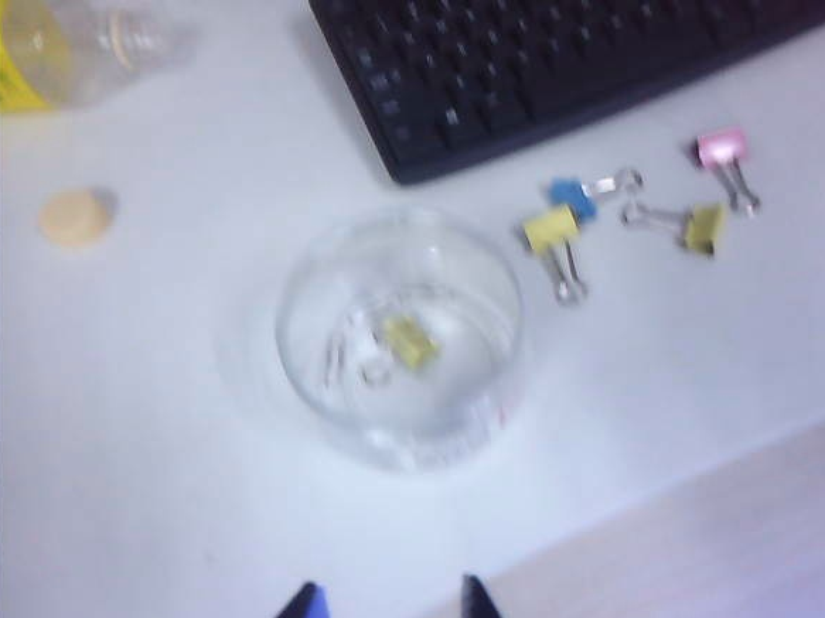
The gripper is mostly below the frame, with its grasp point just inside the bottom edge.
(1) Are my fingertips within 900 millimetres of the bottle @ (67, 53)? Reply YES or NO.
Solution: YES
